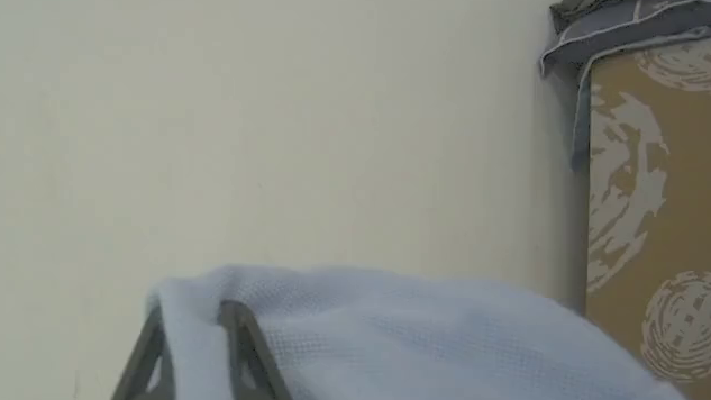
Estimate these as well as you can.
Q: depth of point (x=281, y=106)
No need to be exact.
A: Roughly 0.64 meters.
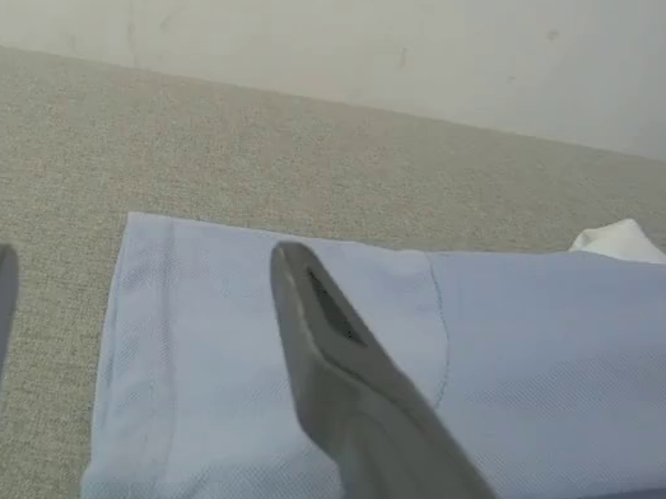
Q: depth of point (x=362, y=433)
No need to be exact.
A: Roughly 0.08 meters.
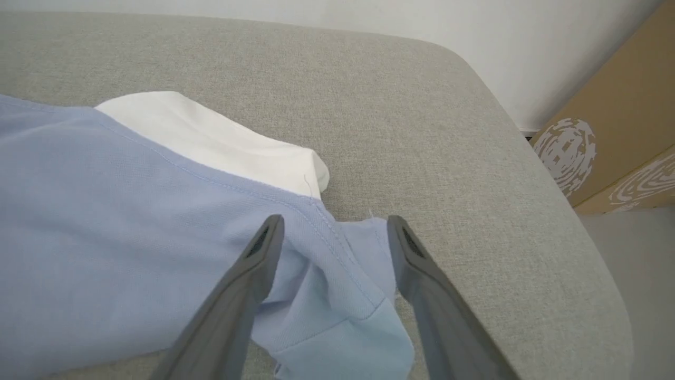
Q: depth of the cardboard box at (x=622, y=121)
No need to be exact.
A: Roughly 0.53 meters.
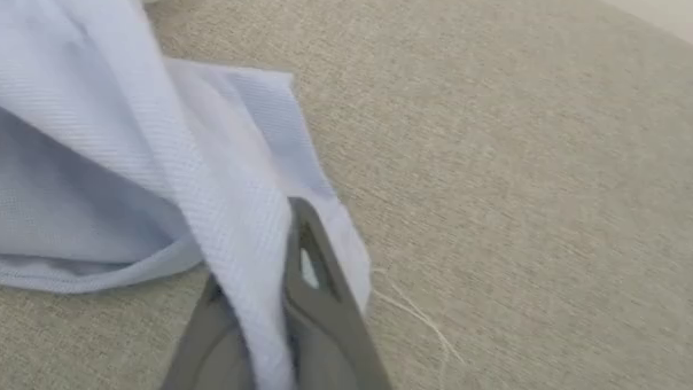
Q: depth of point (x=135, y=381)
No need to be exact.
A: Roughly 0.19 meters.
